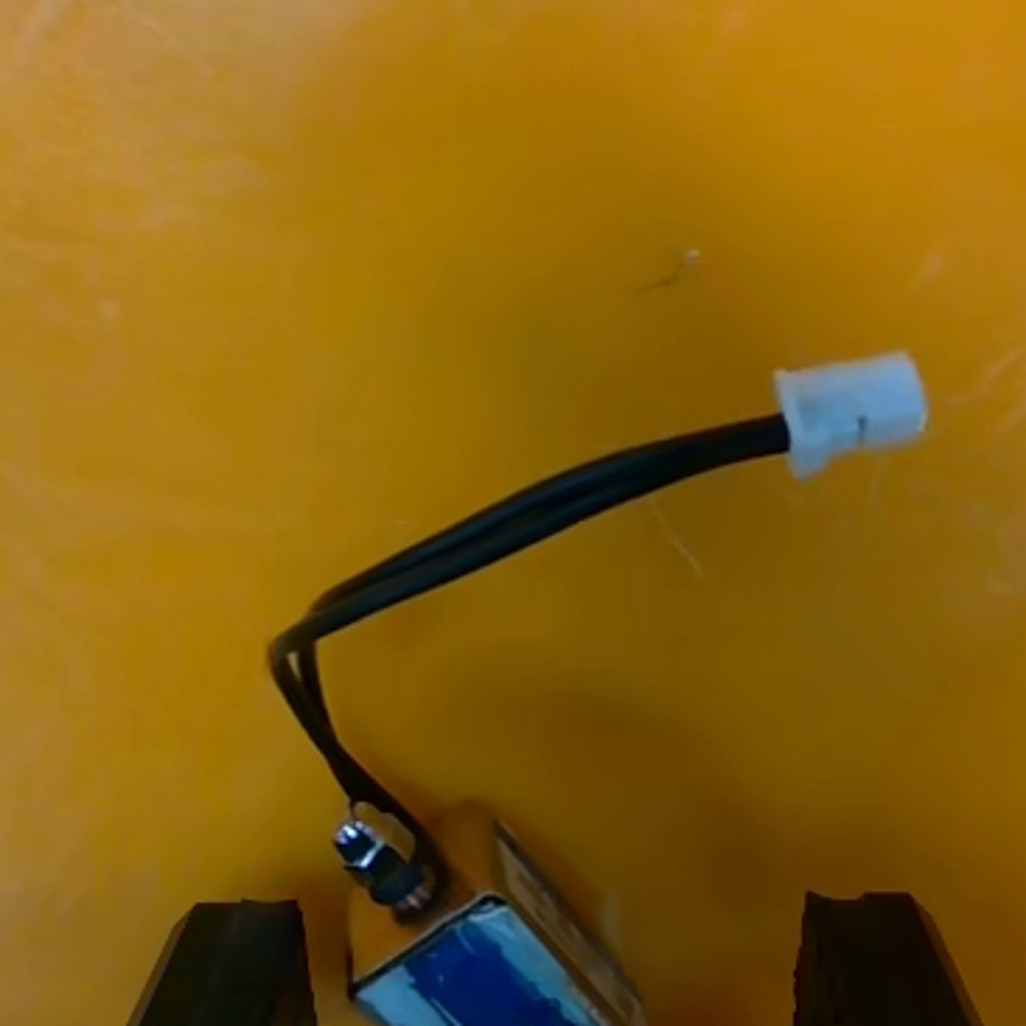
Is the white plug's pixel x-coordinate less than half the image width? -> no
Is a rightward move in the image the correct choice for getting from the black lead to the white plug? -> yes
